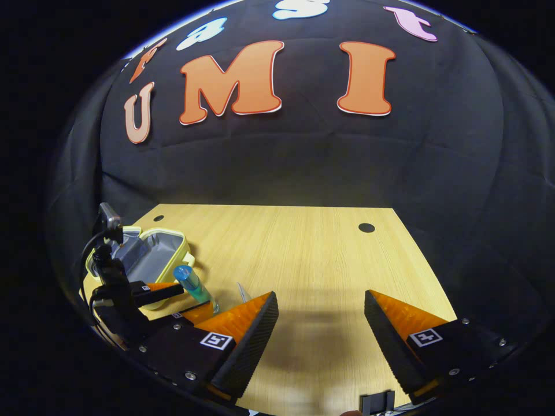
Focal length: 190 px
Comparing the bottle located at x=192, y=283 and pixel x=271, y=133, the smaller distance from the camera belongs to the bottle located at x=192, y=283.
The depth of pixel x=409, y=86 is 315 mm.
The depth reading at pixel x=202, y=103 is 472 mm.
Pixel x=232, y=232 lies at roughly 567 mm from the camera.
